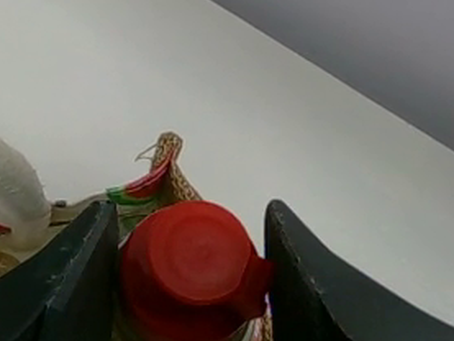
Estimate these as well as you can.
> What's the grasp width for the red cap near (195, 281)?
2.8 cm.
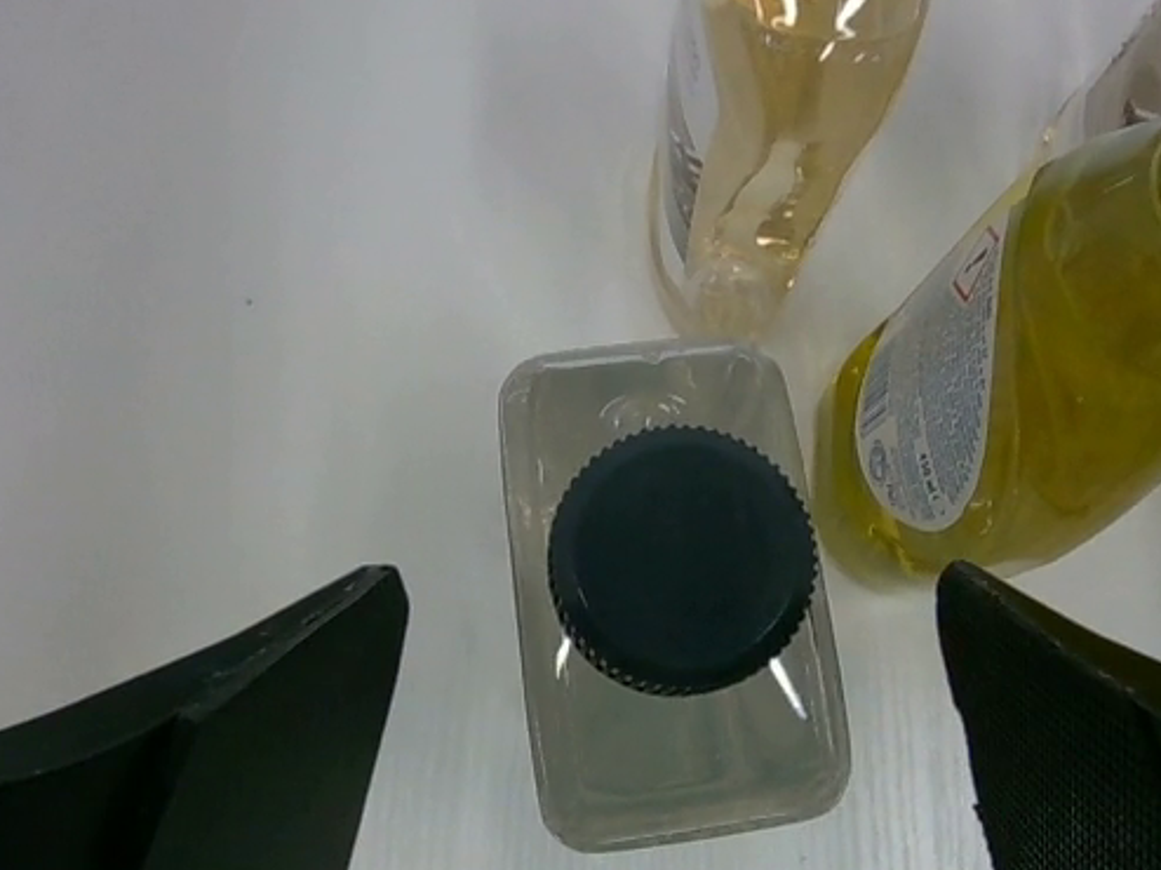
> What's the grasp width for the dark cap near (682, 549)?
3.4 cm.
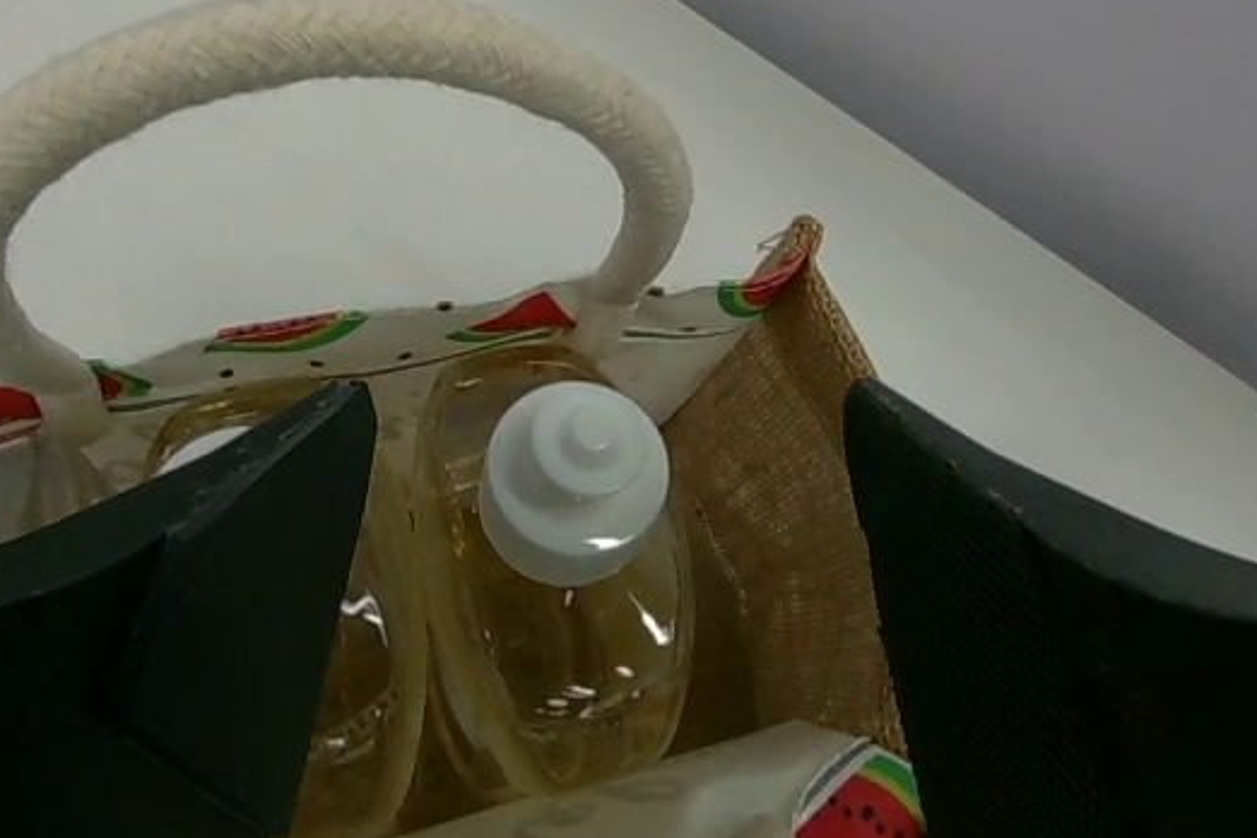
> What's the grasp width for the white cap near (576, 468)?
2.9 cm.
